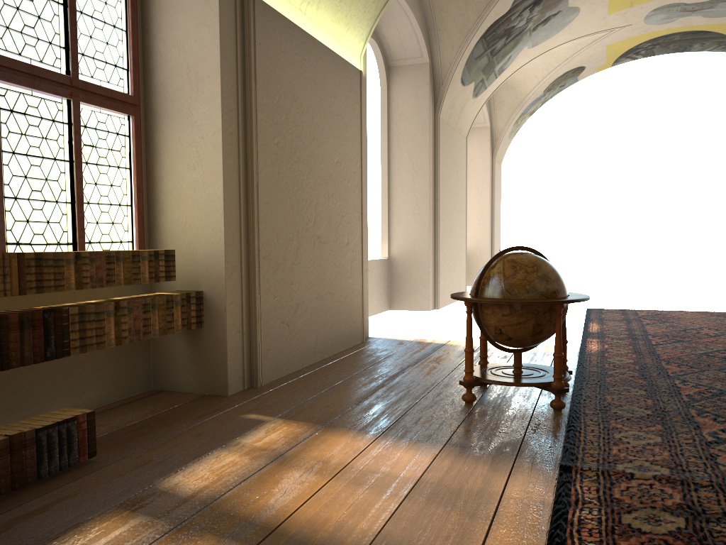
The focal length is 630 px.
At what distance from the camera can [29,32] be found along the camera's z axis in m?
5.00

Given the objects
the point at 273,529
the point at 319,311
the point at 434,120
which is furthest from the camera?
the point at 434,120

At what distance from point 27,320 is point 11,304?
782 mm

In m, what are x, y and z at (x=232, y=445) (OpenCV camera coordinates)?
(-0.96, 1.18, 4.65)

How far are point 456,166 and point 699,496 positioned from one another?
41.2ft

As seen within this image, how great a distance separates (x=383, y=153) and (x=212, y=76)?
25.7 feet

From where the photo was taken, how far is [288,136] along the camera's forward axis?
706 cm

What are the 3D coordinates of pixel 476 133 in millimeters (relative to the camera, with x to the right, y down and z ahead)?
(3722, -4999, 20691)

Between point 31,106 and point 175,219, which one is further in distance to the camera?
point 175,219

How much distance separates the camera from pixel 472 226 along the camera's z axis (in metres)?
20.9

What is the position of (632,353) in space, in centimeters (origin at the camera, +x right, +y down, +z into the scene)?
(349, 89, 812)

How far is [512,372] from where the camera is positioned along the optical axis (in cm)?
601

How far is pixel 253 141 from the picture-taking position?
20.8 feet

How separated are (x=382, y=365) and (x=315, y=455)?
329 cm

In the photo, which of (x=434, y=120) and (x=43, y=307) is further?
(x=434, y=120)

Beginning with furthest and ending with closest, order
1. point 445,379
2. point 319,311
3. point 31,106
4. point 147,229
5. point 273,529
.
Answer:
point 319,311, point 445,379, point 147,229, point 31,106, point 273,529

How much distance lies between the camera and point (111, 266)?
5004mm

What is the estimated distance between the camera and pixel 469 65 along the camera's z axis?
543 inches

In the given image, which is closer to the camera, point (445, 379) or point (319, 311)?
point (445, 379)

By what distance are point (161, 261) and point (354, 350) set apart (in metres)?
3.72

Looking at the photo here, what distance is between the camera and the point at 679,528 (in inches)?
126

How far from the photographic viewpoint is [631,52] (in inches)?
779

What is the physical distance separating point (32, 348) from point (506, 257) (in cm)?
395
